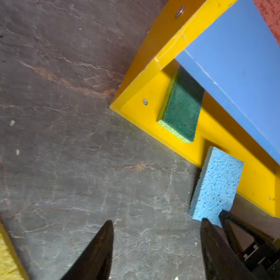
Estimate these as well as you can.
the green sponge near x=182, y=111 forward offset from fingertips along the gripper's axis - 20 centimeters
the blue sponge near x=217, y=185 approach-axis distance ahead of gripper - 15 centimeters
the green sponge near x=182, y=111 lateral side relative to the gripper - right
left or right from the gripper to the blue sponge near x=217, y=185 - right
